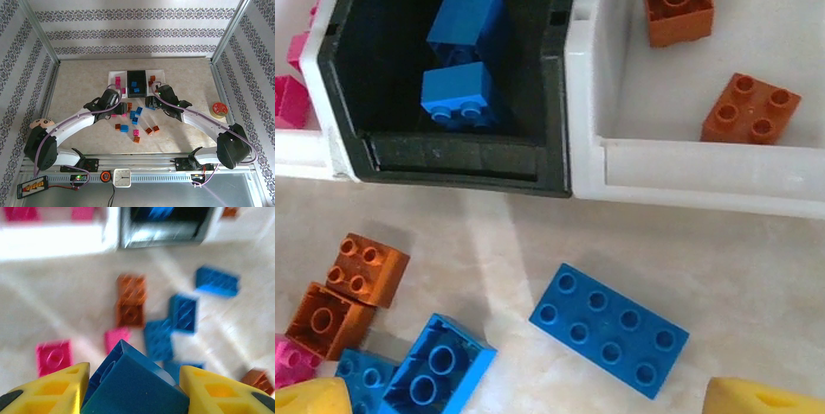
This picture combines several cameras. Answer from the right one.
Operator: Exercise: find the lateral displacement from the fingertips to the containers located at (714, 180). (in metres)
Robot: 0.077 m to the right
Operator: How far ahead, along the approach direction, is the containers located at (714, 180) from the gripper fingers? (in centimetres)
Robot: 10.8 cm
